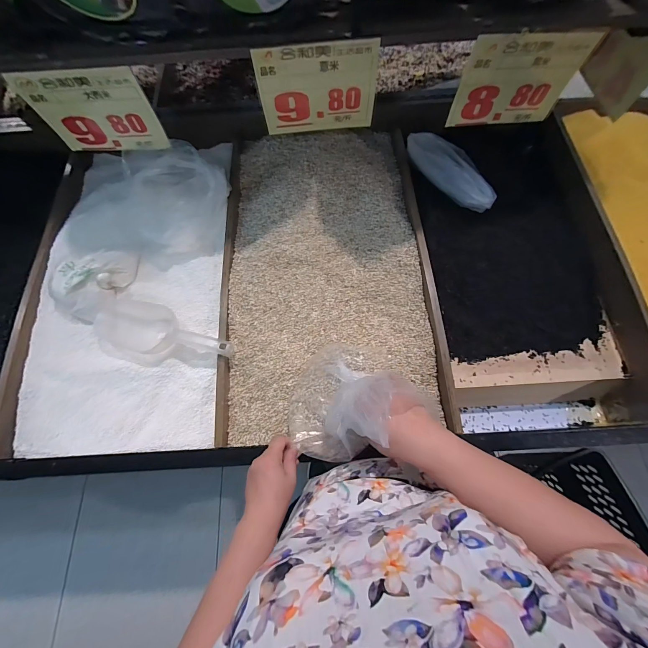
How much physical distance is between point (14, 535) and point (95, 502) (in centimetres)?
37.0

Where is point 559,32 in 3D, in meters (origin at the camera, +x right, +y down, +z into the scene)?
(0.378, -0.467, 0.480)

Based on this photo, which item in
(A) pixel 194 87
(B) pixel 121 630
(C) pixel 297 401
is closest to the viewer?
(C) pixel 297 401

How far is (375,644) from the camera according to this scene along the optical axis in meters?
0.195

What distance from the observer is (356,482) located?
387 mm

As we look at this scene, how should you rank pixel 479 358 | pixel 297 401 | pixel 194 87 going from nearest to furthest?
pixel 297 401 < pixel 479 358 < pixel 194 87

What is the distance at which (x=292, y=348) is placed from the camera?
0.570 m

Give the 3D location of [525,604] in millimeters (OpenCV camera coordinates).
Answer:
(133, 186, 198)

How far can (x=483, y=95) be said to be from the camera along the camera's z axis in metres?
0.564

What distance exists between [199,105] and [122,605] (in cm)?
194.3

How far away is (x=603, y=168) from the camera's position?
2.448 ft

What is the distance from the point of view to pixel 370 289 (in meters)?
0.640

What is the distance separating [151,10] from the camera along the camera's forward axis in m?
0.434

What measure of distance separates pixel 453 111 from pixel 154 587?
1.989 metres

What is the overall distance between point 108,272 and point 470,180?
2.549 feet

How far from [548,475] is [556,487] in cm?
5.1

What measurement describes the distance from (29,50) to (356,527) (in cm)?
83.9

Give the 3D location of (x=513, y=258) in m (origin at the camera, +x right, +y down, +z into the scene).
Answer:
(0.406, -0.139, 0.641)

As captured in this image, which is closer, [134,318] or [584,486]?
[134,318]

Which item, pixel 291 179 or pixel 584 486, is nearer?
pixel 291 179

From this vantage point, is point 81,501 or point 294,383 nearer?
point 294,383

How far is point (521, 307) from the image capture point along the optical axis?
0.614 metres

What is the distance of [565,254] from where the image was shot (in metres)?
0.632
